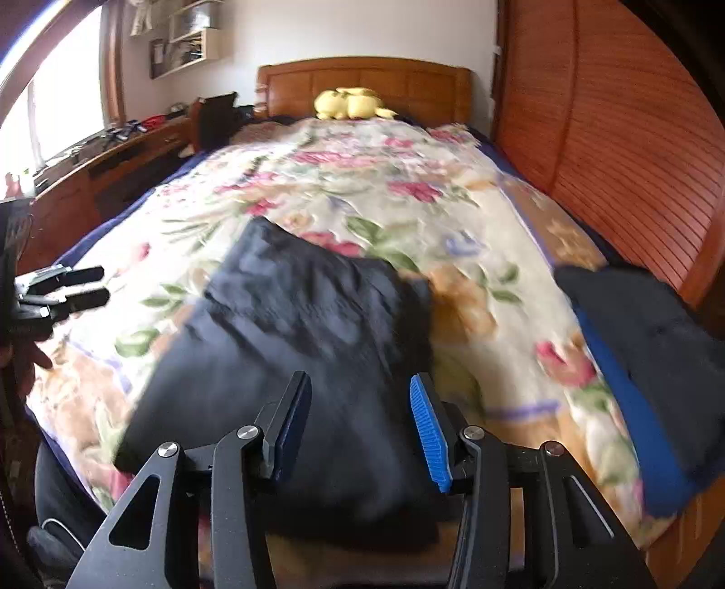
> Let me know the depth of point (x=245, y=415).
approximately 189 millimetres
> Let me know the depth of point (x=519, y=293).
approximately 383 millimetres
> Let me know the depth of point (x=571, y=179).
approximately 647 millimetres
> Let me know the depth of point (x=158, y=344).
approximately 310 millimetres
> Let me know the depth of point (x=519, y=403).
approximately 259 millimetres
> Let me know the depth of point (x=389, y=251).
approximately 475 millimetres
